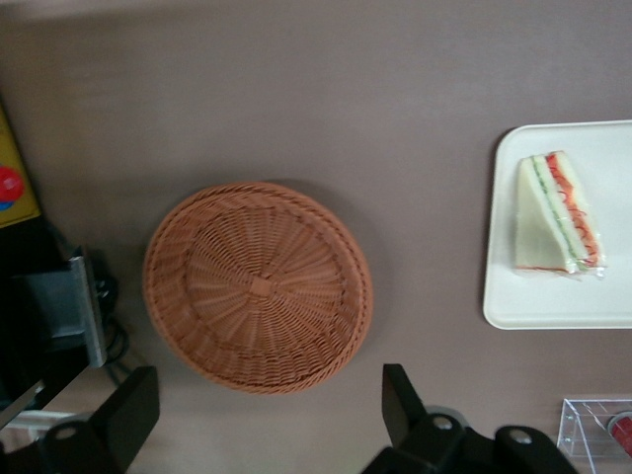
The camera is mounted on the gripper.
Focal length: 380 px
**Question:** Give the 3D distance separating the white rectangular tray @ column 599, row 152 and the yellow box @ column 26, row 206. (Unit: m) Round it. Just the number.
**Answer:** 0.71

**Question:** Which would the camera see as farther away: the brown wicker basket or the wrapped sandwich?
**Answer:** brown wicker basket

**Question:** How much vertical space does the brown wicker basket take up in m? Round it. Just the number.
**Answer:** 0.06

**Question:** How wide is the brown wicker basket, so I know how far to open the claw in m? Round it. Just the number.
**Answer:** 0.29

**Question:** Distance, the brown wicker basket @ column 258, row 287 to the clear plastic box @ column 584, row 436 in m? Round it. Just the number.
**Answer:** 0.54

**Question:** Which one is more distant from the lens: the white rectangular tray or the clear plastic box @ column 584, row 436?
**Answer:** clear plastic box

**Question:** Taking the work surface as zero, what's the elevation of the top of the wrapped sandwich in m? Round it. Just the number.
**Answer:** 0.11

